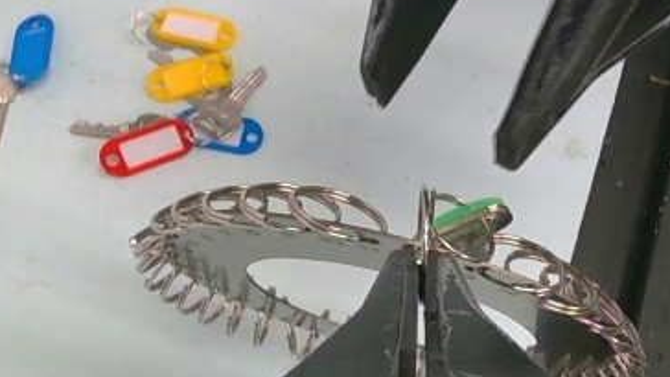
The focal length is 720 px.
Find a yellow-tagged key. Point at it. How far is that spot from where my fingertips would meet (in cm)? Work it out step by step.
Where the fingertips would meet: pixel (420, 267), depth: about 14.9 cm
Yellow-tagged key: pixel (205, 74), depth: about 40.0 cm
Ahead = object depth - fingertip depth = 40.0 - 14.9 = 25.1 cm
Right of the fingertips: about -12.3 cm
Down from the fingertips: about -7.8 cm
Straight-line distance = sqrt(ahead^2 + right^2 + down^2) = sqrt(25.1^2 + (-12.3)^2 + (-7.8)^2) = 29.0 cm
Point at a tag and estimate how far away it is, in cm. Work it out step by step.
Position in the image: (131, 153)
Edge pixels: (102, 164), (192, 130)
Span in pixels = sqrt((192 - 102)^2 + (164 - 130)^2) = 96 px
Physical span: about 4.8 cm
Distance from the camera = focal length * physical span / span in pixels = 720 * 4.8 / 96 = 36.0 cm
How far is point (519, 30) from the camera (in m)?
0.452
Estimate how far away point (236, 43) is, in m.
0.420
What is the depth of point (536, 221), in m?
0.402
